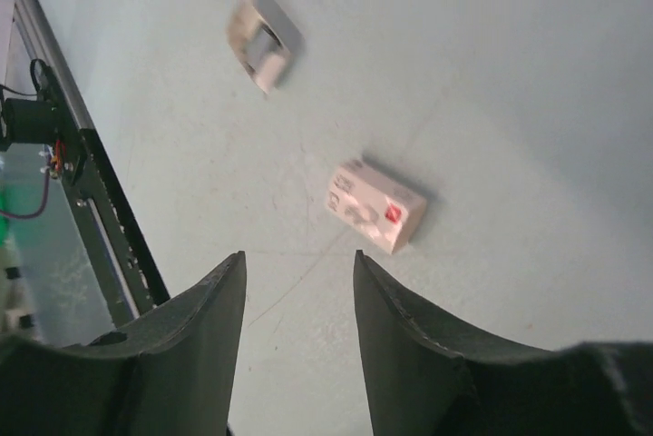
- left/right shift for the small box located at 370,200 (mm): 40 to the right
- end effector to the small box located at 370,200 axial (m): 0.07
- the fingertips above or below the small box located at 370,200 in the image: below
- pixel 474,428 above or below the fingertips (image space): below
